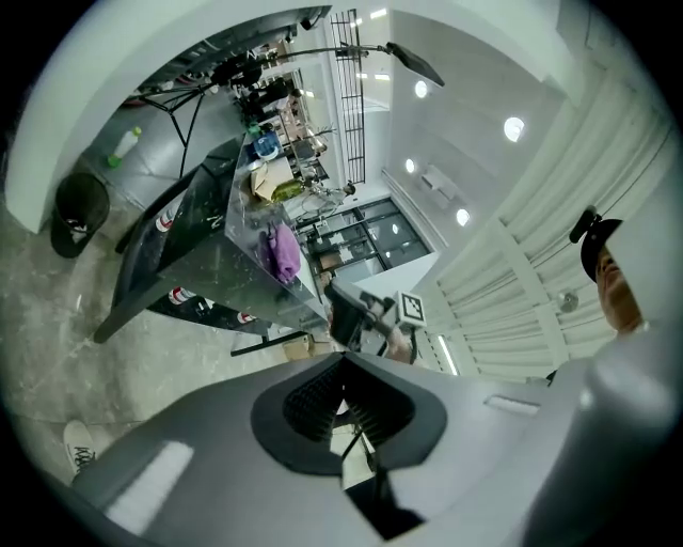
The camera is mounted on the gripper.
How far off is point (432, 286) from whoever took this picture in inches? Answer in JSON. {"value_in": 126.2}
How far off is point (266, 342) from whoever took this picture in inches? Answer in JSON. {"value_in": 42.1}
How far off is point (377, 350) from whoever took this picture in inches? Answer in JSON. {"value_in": 10.2}
